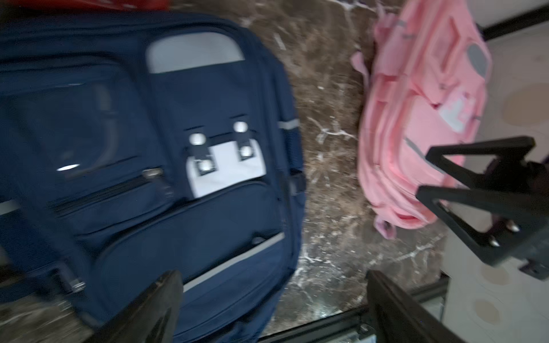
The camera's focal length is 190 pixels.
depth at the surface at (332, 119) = 378 mm.
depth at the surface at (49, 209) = 194 mm.
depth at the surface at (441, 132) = 428 mm.
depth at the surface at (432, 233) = 586 mm.
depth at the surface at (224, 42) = 239 mm.
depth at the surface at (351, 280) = 466 mm.
